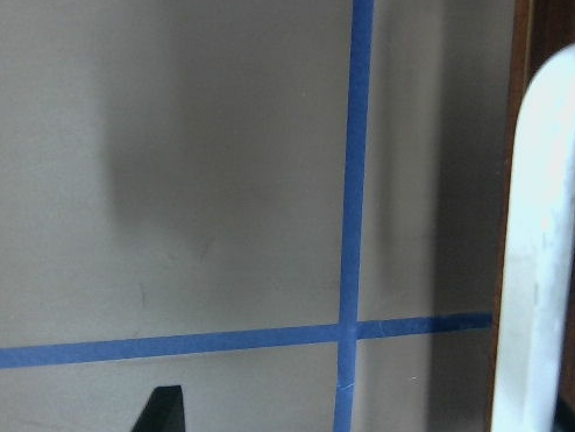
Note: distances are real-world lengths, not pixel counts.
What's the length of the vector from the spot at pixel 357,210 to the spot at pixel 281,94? They're about 2.7 inches apart.
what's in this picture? a plain greyish surface with two blue lines crossing on it, a long pale rounded object against a brown edge on the right, and a bit of something dark at the bottom left.
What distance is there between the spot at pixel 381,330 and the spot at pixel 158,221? About 5.1 inches, straight-line.
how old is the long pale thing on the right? i can't tell its age from a photo.
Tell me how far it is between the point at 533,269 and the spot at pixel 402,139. approx 5.7 inches
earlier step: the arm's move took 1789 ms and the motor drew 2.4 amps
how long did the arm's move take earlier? 1789 ms
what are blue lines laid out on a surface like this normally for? marking out areas or positions
